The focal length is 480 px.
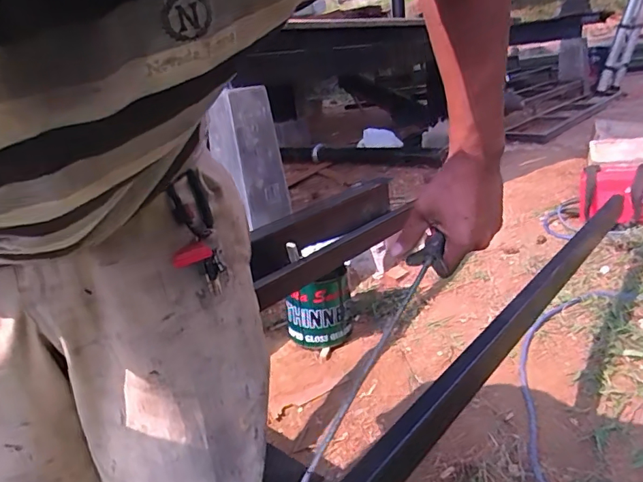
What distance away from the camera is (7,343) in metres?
0.441

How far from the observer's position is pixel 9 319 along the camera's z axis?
437mm

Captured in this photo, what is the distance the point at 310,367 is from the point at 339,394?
0.374 feet

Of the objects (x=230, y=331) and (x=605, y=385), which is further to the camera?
(x=605, y=385)

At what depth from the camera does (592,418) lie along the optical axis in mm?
957

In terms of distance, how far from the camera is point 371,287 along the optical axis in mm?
1588

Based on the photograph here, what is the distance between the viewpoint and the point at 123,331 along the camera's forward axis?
1.531ft

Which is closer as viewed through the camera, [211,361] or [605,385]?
[211,361]

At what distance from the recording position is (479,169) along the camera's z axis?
1.594ft

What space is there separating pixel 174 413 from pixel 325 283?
0.784 meters

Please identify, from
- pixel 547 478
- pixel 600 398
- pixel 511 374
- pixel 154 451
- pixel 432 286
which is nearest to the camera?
pixel 154 451

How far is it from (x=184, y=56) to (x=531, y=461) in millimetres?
975

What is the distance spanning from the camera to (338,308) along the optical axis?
1.277m

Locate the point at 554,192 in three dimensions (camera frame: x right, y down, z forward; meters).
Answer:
(0.958, -0.200, 1.931)

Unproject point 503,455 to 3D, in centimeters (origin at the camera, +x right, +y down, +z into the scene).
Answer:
(36.1, 42.7, 93.6)

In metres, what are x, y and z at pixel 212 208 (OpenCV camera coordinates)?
(-0.113, -0.034, 0.509)

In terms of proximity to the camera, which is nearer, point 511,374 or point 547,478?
point 547,478

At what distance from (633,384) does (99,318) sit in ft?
3.456

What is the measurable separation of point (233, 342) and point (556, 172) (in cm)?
197.6

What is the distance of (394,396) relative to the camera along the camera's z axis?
112.8cm

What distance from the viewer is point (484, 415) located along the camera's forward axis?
1.034m

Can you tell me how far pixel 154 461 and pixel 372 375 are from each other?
2.482ft

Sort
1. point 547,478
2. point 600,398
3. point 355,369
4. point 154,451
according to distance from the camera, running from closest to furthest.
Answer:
point 154,451
point 547,478
point 600,398
point 355,369
